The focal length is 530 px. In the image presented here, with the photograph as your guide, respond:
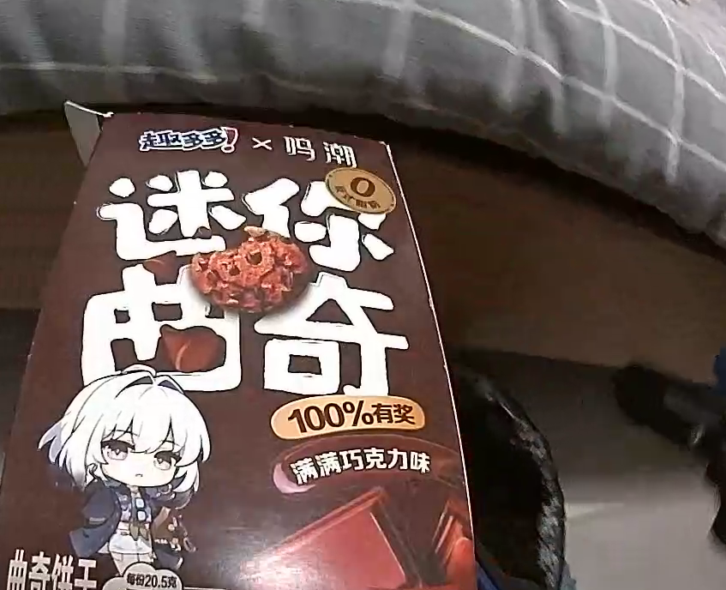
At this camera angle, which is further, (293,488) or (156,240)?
(156,240)

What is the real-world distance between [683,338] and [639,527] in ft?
1.469

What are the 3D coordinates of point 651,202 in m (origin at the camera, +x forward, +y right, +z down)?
(0.238, 0.148, -0.052)

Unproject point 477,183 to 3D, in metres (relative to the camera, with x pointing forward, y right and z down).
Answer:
(0.251, 0.057, -0.055)

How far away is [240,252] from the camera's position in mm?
121

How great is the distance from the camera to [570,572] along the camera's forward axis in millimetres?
614

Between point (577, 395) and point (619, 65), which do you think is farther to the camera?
point (577, 395)

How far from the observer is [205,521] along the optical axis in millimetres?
79

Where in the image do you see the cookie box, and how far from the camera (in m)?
(241, 418), 0.094 m

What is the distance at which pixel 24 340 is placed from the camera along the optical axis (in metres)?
0.534

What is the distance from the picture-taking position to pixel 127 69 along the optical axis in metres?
0.159

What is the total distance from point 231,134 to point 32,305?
0.246m

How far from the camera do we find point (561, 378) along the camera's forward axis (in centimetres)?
76.0

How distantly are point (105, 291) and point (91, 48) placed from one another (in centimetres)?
10.4

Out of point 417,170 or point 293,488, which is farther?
point 417,170

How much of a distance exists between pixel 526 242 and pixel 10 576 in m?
0.285

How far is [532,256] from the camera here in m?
0.305

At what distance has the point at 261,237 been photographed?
126 millimetres
